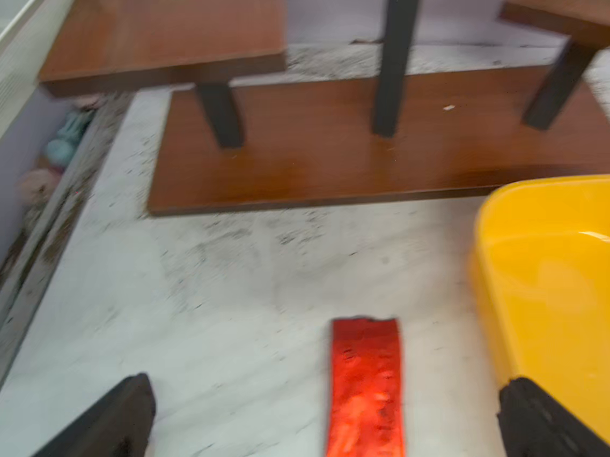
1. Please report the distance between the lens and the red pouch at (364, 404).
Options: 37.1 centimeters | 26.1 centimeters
26.1 centimeters
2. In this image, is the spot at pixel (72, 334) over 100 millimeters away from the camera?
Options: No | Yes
Yes
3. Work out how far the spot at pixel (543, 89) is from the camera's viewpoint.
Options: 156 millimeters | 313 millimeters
313 millimeters
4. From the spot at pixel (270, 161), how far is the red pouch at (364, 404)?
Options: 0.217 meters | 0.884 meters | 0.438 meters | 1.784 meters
0.217 meters
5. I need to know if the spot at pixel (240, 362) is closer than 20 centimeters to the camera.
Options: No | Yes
No
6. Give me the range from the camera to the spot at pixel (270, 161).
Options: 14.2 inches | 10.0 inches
14.2 inches
